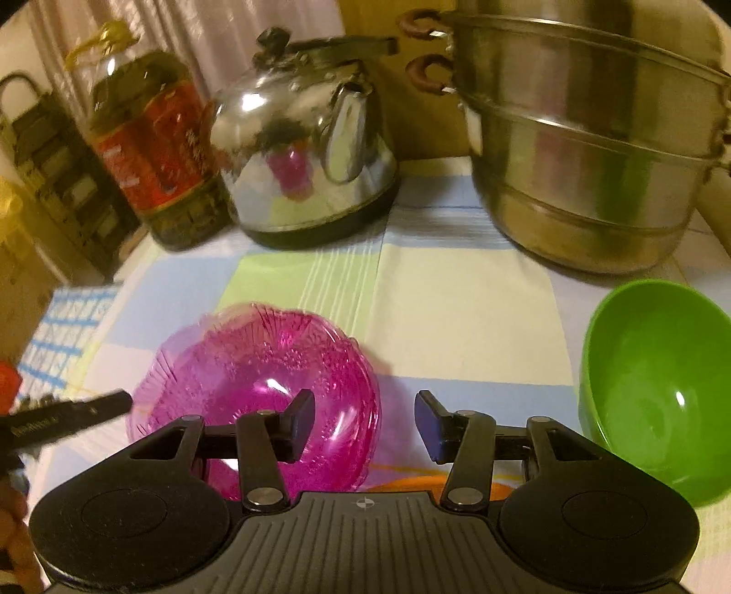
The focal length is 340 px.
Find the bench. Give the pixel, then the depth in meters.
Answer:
(457, 320), 0.284 meters

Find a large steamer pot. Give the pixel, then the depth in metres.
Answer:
(590, 151), 0.184 metres

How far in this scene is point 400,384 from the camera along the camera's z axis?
25.7cm

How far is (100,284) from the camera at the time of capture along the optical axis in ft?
5.207

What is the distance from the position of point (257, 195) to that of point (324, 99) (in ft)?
0.429

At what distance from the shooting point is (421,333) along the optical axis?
283 mm

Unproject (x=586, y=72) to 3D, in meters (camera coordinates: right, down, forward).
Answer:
(0.145, -0.158, 0.143)

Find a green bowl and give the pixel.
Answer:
(654, 393)

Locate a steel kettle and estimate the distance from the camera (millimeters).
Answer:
[306,151], 306 millimeters

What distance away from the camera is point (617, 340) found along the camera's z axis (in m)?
0.184

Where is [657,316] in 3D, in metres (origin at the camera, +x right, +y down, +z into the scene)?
(0.205, 0.001, 0.173)

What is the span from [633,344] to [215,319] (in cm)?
32.9

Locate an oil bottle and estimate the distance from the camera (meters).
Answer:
[150, 146], 0.322 meters

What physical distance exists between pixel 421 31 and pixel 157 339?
44.3 cm

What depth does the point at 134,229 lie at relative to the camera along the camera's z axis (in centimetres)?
182.4

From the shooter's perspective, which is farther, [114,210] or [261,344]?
[114,210]

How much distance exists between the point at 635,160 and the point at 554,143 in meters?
0.065

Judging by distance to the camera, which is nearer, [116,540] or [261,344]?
[116,540]

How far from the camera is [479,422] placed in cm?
8.8

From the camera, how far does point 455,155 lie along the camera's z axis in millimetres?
456

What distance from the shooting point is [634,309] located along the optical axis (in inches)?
6.91

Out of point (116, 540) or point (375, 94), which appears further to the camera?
point (375, 94)
